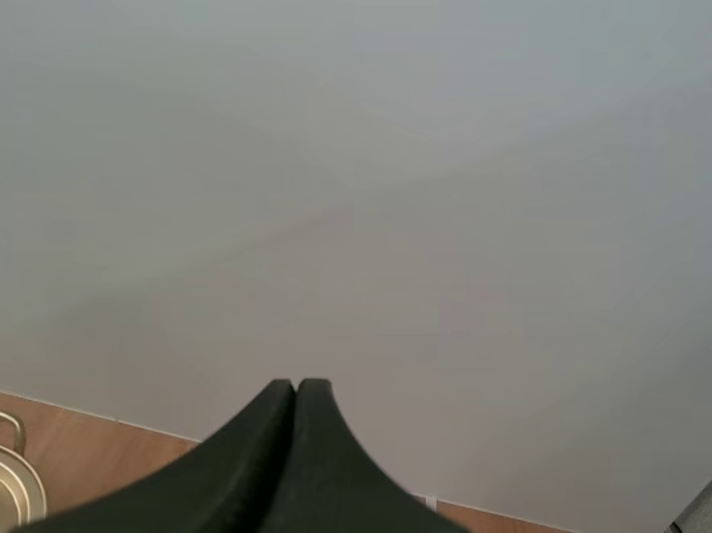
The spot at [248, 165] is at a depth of 39.6 centimeters.
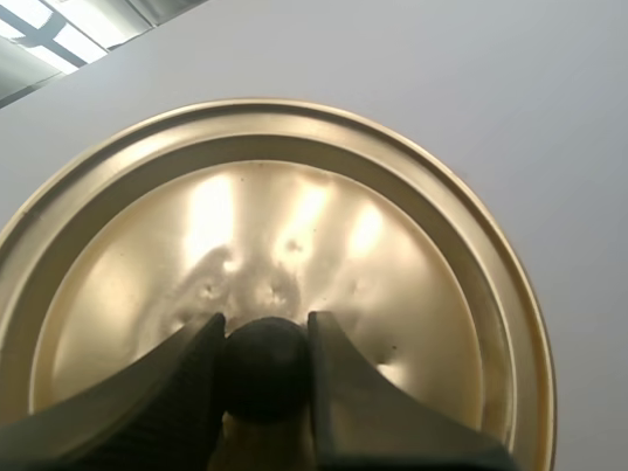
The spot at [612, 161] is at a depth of 26.1 centimeters.
